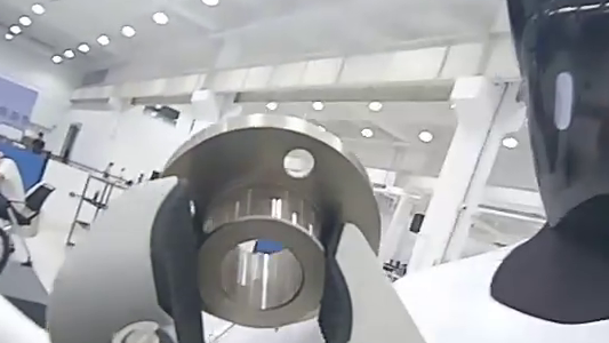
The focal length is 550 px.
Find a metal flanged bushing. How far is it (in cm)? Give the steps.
Location: (270, 183)
Opposite edges: (250, 116), (308, 317)
Size in the image = √((308 − 250)² + (317 − 116)²) = 209 px
Real size ≈ 5.2 cm
Depth = focal length × real size / size in the image = 550 × 5.2 / 209 = 13.7 cm
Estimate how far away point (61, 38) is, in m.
8.690
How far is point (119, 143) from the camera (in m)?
8.267
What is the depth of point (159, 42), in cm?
909.5
